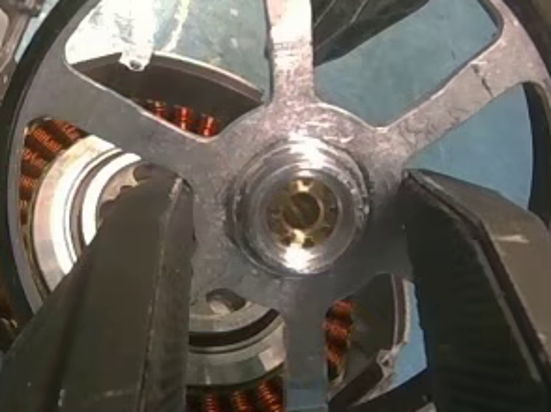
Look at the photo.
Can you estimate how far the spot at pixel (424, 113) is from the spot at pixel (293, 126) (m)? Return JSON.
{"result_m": 0.018}

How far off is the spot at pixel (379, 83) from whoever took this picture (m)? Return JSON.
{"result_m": 0.277}

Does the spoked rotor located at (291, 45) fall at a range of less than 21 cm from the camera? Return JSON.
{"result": true}

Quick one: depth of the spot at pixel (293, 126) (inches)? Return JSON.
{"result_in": 3.8}

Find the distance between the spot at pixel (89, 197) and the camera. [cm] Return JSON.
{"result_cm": 13.3}

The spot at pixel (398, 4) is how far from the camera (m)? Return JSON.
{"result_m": 0.158}

